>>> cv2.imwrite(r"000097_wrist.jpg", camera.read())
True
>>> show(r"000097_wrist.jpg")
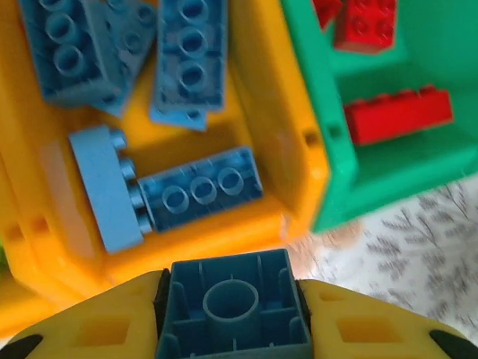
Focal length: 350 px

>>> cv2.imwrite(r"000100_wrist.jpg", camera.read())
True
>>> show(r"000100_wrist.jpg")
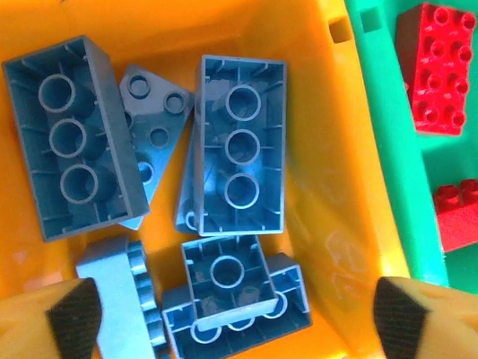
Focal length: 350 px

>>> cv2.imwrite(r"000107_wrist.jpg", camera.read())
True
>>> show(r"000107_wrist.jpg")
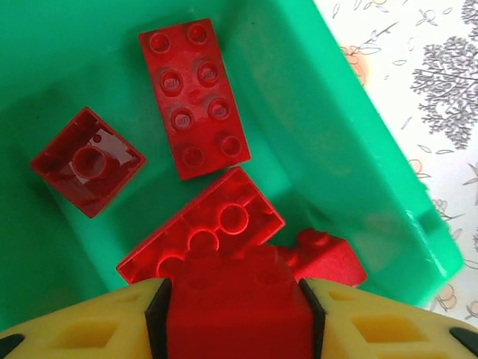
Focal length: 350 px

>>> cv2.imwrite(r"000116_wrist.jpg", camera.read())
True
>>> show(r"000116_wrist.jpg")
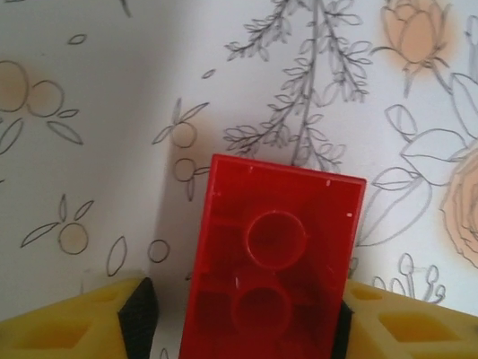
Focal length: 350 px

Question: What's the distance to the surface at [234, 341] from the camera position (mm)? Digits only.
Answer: 78

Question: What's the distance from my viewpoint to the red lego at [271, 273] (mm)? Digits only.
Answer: 76

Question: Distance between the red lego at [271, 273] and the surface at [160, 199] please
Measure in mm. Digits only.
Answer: 36

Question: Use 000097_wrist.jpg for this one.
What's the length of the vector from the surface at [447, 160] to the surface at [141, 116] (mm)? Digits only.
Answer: 179

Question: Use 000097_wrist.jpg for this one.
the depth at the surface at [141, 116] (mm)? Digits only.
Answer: 205

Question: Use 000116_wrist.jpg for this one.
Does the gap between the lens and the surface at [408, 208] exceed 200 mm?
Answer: Nope

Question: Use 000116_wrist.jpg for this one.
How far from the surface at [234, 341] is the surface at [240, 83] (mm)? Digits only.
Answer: 62

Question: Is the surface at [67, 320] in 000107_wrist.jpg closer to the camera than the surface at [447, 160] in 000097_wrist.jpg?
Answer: Yep

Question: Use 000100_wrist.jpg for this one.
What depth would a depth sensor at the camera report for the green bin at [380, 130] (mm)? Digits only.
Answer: 107

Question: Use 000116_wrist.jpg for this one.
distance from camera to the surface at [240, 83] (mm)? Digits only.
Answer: 90

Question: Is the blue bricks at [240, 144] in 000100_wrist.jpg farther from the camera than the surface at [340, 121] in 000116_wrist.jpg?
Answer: Yep

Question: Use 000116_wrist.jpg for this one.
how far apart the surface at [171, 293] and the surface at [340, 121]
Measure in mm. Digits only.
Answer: 65

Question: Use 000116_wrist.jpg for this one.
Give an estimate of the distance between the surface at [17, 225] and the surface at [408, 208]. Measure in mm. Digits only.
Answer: 106

